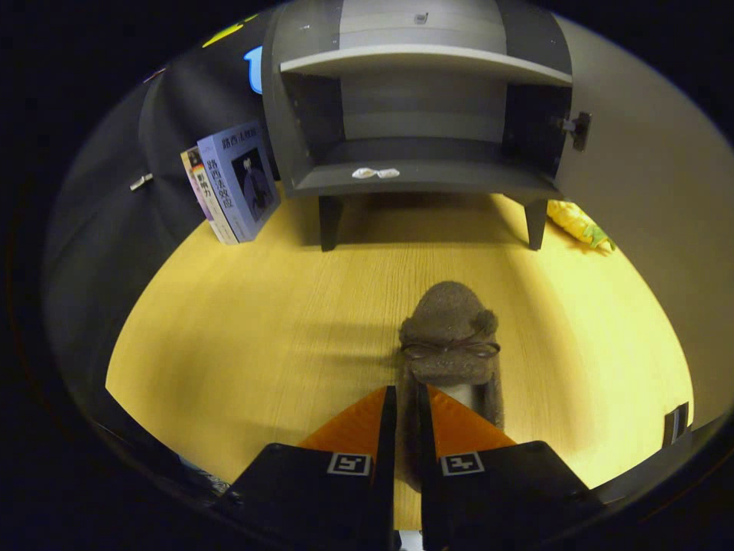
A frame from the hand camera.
which nearer the surface at (318, 327) or the surface at (556, 227) - The surface at (318, 327)
sensor-to-surface at (278, 295) distance - 32.7 centimeters
direct distance the surface at (362, 104)–the surface at (556, 430) - 68.6 centimeters
